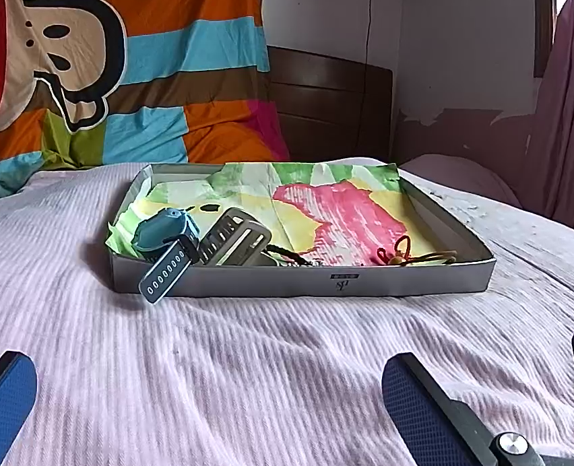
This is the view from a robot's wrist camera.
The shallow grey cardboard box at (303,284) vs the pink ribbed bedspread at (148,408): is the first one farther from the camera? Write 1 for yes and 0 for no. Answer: 1
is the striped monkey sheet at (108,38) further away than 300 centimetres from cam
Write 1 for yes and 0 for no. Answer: 0
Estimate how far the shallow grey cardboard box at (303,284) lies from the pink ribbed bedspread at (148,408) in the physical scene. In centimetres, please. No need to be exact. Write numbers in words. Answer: seventeen centimetres
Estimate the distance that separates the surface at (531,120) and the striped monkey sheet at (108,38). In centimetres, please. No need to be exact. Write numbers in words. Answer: one hundred fifty-one centimetres
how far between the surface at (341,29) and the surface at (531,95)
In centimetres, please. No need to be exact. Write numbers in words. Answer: ninety-six centimetres
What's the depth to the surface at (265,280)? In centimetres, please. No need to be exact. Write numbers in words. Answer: thirty-one centimetres
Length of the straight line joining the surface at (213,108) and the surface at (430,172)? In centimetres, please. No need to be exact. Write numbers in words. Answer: seventy-nine centimetres
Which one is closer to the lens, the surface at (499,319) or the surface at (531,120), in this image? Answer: the surface at (499,319)
